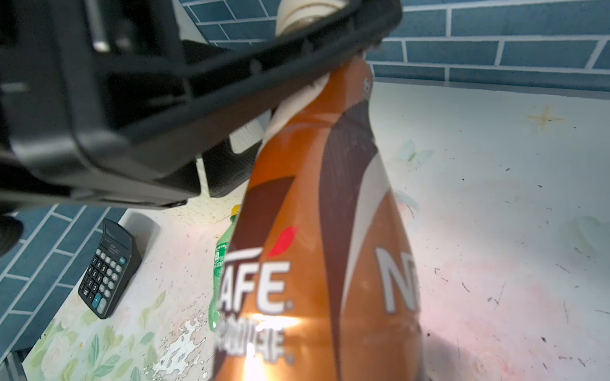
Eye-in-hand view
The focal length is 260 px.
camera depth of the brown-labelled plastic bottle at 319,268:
5.1 cm
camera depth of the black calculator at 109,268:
48.2 cm
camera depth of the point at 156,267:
46.9 cm
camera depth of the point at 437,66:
40.4 cm
